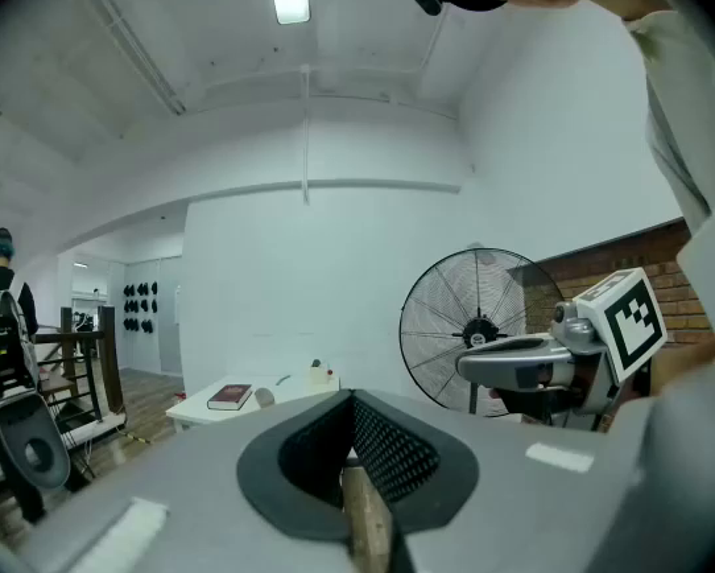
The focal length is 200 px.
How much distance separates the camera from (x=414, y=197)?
1436 millimetres

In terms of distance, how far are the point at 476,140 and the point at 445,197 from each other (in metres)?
0.638

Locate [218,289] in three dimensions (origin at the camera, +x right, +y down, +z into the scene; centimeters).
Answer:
(-97.2, 1.4, 121.2)

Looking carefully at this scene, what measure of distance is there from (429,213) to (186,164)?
2088 mm

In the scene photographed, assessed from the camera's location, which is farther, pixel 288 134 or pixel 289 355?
pixel 288 134

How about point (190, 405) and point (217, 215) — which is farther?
point (217, 215)

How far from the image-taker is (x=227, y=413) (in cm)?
63.9

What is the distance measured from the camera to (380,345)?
1263 millimetres

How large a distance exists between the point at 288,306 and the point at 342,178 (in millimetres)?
979

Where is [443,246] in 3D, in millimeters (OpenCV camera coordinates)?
(635, -300, 1400)

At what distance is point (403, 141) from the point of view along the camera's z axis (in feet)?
4.740

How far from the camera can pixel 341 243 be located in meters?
1.330

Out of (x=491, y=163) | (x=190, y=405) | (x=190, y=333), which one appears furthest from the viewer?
(x=491, y=163)

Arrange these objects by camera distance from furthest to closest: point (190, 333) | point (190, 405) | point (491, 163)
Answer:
point (491, 163), point (190, 333), point (190, 405)

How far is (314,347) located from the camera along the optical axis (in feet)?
4.009

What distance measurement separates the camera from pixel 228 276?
123.1 centimetres

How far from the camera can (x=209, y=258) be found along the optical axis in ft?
4.048

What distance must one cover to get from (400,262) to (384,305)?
0.320 m

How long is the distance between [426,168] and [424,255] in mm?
726

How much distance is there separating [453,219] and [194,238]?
1.996 m

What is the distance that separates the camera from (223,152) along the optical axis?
1292 millimetres

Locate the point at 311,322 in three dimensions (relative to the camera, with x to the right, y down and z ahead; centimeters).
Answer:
(-29.3, 23.3, 124.3)
